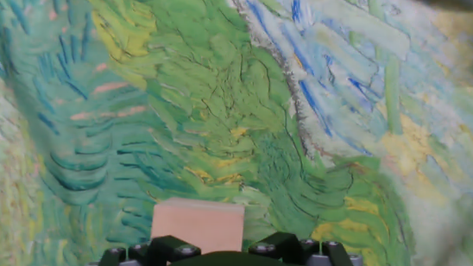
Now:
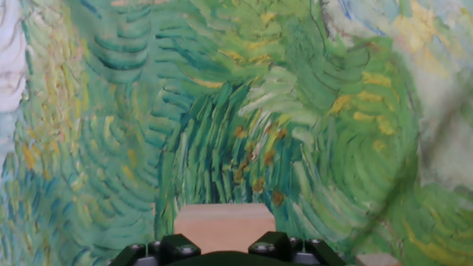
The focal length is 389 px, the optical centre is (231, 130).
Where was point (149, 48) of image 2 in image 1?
[109, 165]
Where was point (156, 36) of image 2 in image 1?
[118, 152]
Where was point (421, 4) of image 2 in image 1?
[413, 120]
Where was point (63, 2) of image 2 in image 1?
[22, 115]
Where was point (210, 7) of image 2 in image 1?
[176, 120]
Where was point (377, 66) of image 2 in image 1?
[362, 189]
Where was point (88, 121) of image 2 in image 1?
[41, 244]
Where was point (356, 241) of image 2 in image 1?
out of view
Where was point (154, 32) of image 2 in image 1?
[116, 147]
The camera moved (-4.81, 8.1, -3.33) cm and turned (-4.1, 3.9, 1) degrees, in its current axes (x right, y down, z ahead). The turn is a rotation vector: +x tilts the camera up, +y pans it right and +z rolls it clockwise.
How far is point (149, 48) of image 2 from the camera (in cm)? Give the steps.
Same point in image 1: (109, 165)
Lens distortion: small
Corrected for the turn = (109, 165) rotated by (4.1, -3.9, -1) degrees = (80, 140)
Shift in y = 140 - 48 = 92 px
Pixels from centre = 140 - 130 = 10 px
Depth = (focal length * move down - pixels from centre * move ahead) / shift = (389 * 8.1 - 10 * (-3.33)) / 92 = (3150.9 - (-33.3)) / 92 = 3184.2 / 92 = 34.6 cm
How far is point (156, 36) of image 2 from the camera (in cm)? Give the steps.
Same point in image 1: (118, 152)
Lens distortion: small
Corrected for the turn = (118, 152) rotated by (4.1, -3.9, -1) degrees = (89, 127)
Shift in y = 127 - 36 = 91 px
Pixels from centre = 127 - 130 = -3 px
Depth = (focal length * move down - pixels from centre * move ahead) / shift = (389 * 8.1 - (-3) * (-3.33)) / 91 = (3150.9 - 9.99) / 91 = 3140.91 / 91 = 34.5 cm
